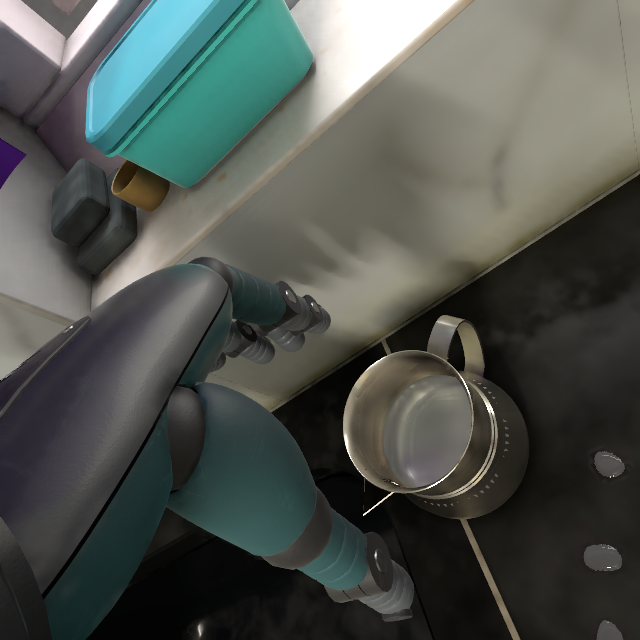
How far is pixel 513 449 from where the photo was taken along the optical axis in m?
0.261

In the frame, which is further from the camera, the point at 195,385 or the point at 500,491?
the point at 500,491

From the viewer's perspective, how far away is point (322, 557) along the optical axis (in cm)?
12.2

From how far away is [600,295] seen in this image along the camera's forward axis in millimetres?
295

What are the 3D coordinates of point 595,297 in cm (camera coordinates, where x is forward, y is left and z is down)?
(29.6, -17.8, -1.5)

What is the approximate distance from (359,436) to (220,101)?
201 millimetres

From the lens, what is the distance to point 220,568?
0.528 m

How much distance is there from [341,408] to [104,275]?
0.206 metres

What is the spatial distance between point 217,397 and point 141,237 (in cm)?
22.3

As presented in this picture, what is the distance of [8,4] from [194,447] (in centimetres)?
38.0

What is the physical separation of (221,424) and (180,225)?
0.196 meters

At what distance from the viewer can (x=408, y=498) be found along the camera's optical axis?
0.963 feet

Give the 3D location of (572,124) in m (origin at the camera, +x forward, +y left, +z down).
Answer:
(0.264, -0.146, -0.113)

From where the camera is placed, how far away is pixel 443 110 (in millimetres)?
234

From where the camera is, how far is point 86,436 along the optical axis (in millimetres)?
76

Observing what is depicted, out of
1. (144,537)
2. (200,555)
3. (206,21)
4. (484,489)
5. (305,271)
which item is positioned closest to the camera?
(144,537)

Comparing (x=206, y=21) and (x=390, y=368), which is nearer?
(x=206, y=21)

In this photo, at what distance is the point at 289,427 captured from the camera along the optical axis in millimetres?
405

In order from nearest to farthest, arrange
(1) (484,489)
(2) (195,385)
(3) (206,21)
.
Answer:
(2) (195,385), (3) (206,21), (1) (484,489)

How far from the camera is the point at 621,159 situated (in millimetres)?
297

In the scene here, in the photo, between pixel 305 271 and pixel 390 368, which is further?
pixel 305 271

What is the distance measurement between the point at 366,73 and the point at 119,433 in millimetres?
199

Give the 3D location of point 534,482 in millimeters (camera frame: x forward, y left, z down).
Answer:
(277, -130, 99)
